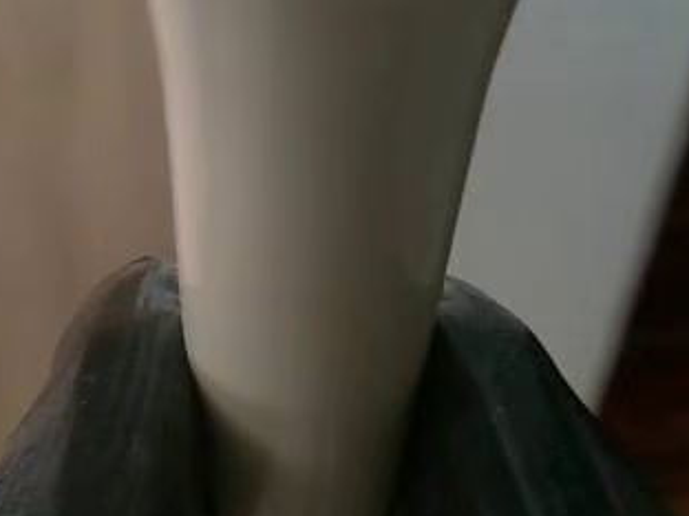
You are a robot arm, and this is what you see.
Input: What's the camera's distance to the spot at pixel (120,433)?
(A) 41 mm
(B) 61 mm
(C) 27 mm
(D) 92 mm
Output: B
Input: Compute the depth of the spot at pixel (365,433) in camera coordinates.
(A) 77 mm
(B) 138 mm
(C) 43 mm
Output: A
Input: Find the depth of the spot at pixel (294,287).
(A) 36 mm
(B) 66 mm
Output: B
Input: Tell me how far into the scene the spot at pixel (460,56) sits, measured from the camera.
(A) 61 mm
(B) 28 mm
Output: A
